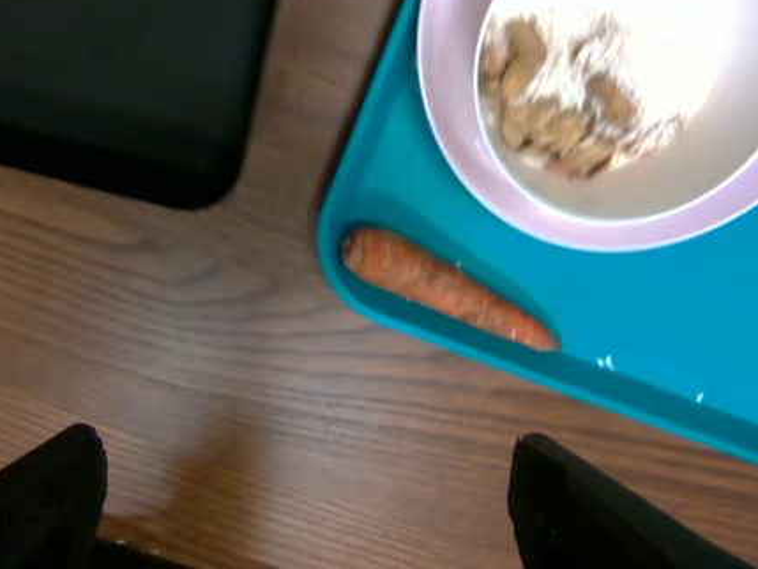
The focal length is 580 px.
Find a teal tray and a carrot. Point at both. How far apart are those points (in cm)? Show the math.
Teal tray: pixel (714, 327), depth ≈ 29.7 cm
Carrot: pixel (387, 260), depth ≈ 26.3 cm
Gap in the image plane ≈ 17.9 cm
Depth gap = 29.7 − 26.3 = 3.4 cm
Distance = √(gap in the image plane² + depth gap²) = √(17.9² + 3.4²) = 18.2 cm
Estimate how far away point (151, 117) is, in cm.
27.3
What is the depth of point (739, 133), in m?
0.226
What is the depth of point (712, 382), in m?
0.307
